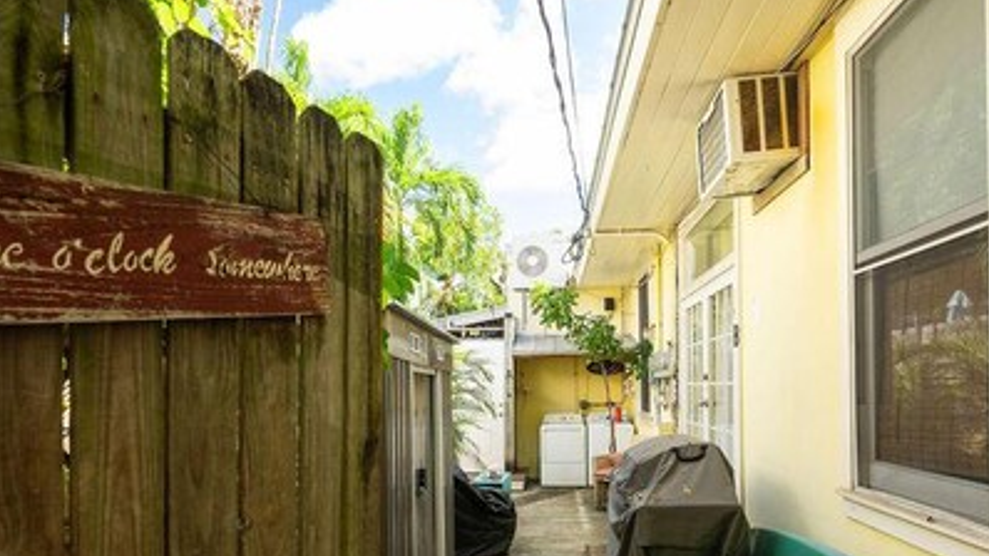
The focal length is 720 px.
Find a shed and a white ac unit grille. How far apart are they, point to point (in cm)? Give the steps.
Shed: at (413, 495), depth ≈ 324.0 cm
White ac unit grille: at (749, 135), depth ≈ 295.3 cm
Offset in the image plane ≈ 207.3 cm
Depth offset = 324.0 - 295.3 = 28.7 cm
Total distance = sqrt(offset in the image plane^2 + depth offset^2) = sqrt(207.3^2 + 28.7^2) = 209.3 cm
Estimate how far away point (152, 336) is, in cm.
118.0
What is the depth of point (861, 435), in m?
2.59
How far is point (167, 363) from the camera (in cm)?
119.8
